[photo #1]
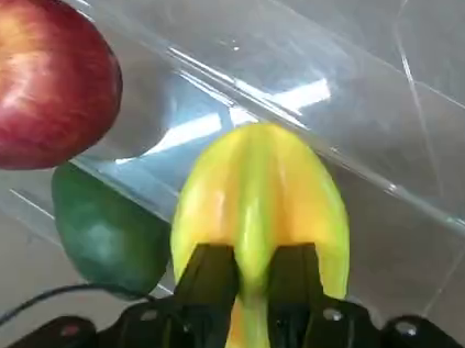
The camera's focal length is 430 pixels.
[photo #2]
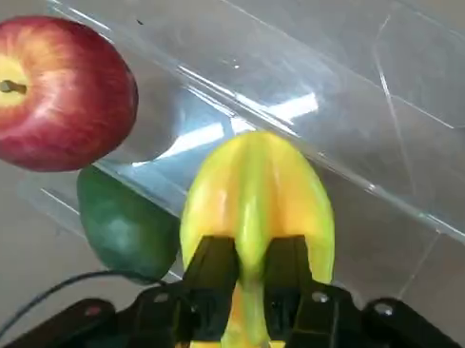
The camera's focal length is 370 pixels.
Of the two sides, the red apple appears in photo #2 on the left.
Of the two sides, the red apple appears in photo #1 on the left.
